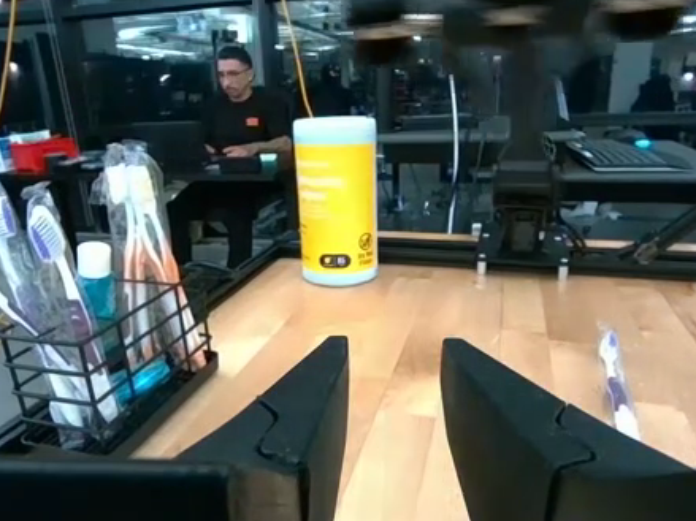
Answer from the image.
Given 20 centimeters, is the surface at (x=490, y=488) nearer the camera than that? yes
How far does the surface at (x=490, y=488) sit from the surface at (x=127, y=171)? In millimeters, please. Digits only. 401
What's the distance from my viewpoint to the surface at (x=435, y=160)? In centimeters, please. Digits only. 114.0
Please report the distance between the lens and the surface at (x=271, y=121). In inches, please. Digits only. 108.1
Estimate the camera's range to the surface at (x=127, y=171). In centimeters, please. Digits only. 40.9
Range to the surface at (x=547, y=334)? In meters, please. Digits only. 0.535
